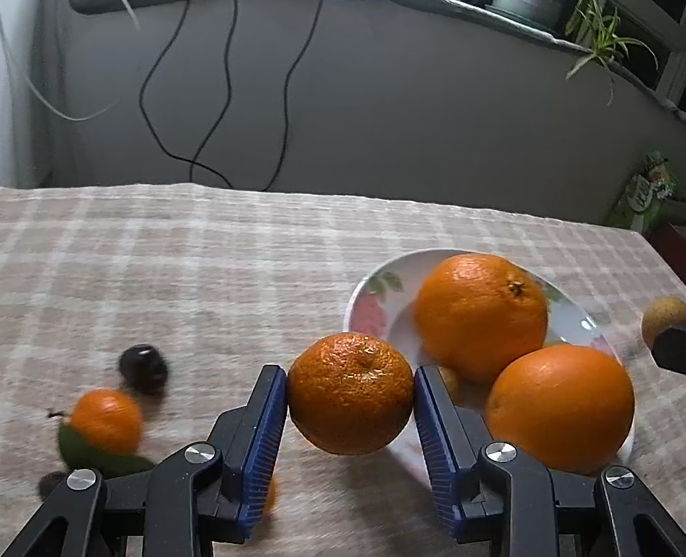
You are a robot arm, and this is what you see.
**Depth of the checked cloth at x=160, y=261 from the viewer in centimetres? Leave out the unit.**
24.4

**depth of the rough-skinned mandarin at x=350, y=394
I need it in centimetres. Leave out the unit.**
10.8

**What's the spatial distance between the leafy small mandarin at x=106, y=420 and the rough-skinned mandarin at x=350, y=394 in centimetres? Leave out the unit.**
10.3

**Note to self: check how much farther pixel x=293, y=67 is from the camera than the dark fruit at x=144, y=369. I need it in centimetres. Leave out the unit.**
32.4

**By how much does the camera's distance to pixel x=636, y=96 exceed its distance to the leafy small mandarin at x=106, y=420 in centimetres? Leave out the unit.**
49.4

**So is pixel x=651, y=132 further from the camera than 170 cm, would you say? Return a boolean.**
false

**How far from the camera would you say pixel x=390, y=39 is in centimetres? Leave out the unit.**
50.4

